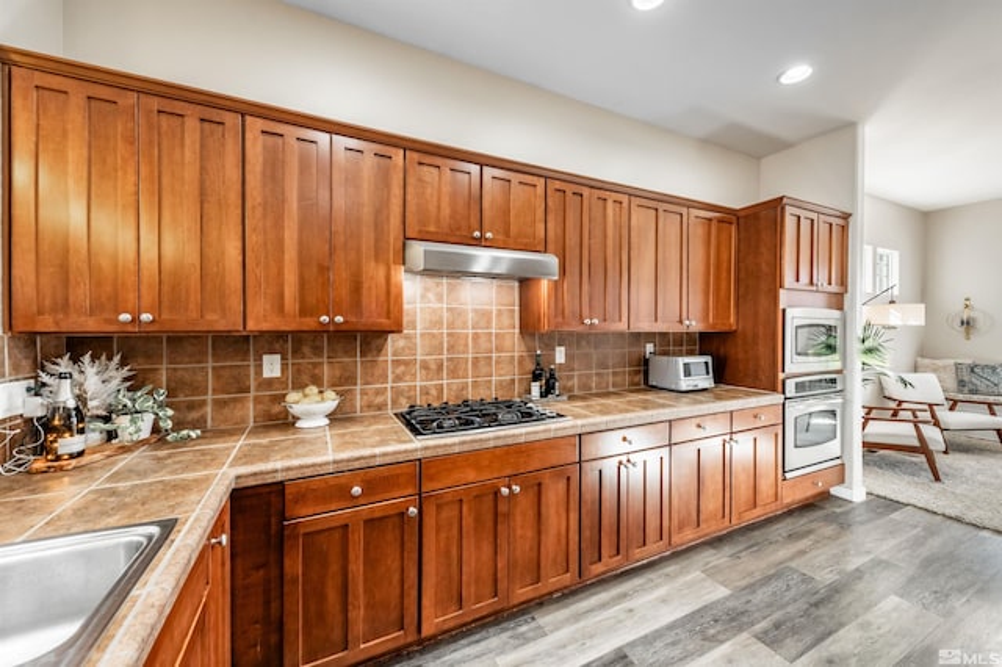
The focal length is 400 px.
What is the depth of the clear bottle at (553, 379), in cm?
268.0
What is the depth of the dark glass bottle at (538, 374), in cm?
266.6
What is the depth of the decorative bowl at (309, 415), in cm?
191.5
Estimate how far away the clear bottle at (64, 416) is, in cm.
141.3
